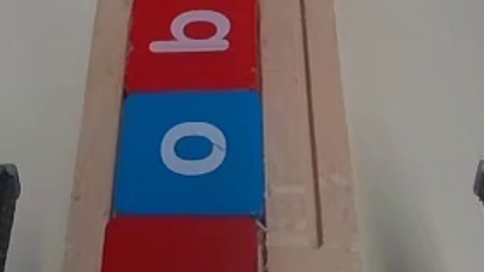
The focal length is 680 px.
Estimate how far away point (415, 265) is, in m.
0.139
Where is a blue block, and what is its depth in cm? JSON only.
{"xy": [188, 147], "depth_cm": 14.7}
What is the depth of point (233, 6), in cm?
16.8
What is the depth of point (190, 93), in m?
0.155
